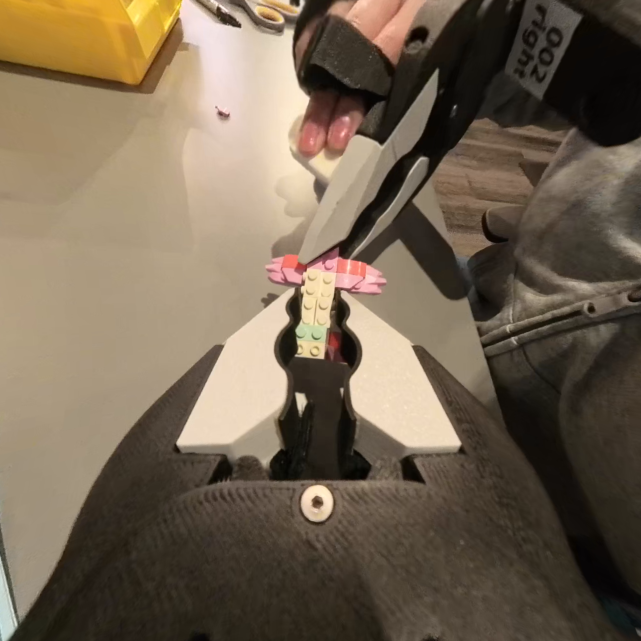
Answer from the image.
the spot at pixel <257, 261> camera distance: 8.2 in
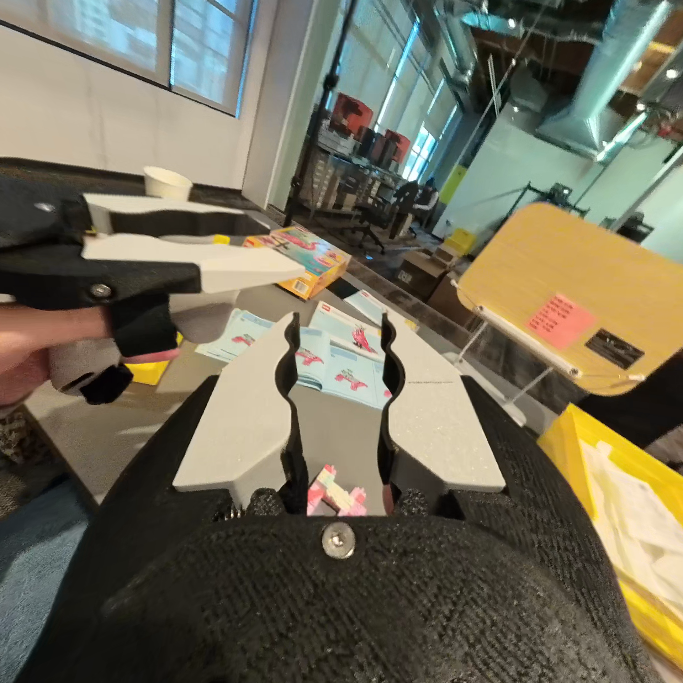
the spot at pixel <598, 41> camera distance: 115.8 in
